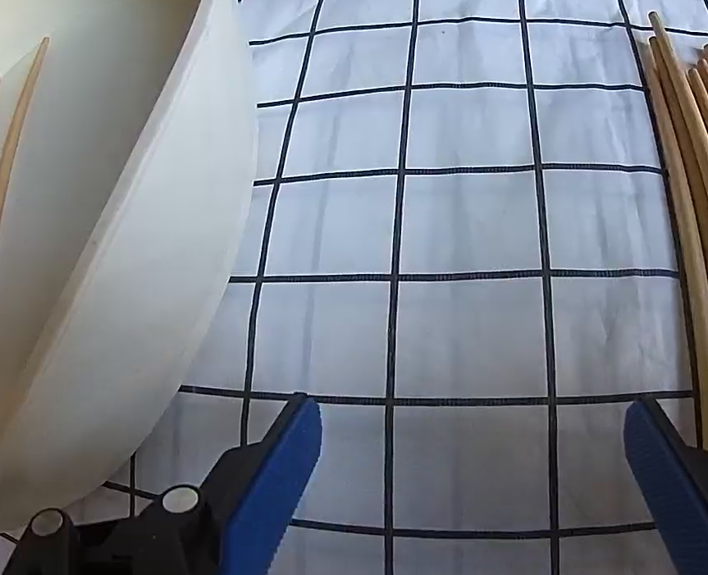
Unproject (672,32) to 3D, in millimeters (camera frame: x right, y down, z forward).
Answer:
(133, -113, 166)

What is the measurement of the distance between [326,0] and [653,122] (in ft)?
0.520

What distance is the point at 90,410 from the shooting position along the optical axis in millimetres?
108

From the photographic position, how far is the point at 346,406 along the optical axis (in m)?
0.149

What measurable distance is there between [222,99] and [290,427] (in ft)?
0.282

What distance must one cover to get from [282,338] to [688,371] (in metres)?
0.127

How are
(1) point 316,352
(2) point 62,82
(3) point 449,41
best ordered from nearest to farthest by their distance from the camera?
(1) point 316,352
(3) point 449,41
(2) point 62,82

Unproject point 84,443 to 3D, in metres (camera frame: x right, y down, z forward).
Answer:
(-0.072, 0.039, 0.113)

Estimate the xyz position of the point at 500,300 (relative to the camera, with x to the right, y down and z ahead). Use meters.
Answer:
(0.044, 0.004, 0.147)

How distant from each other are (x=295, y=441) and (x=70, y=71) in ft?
0.745

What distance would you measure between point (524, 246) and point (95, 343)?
124 mm

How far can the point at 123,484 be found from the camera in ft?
0.526

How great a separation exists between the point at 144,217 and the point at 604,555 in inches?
5.70

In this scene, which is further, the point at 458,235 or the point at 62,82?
the point at 62,82

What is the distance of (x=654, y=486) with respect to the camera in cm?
8.5

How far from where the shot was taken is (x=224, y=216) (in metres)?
0.143

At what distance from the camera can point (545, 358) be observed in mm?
137

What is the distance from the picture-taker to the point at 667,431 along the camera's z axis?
85 mm

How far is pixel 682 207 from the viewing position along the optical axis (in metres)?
0.138

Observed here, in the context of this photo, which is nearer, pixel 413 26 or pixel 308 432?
pixel 308 432

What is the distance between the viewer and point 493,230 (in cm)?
15.5

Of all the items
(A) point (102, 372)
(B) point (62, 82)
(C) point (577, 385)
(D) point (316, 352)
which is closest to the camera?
(A) point (102, 372)

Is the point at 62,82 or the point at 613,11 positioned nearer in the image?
the point at 613,11
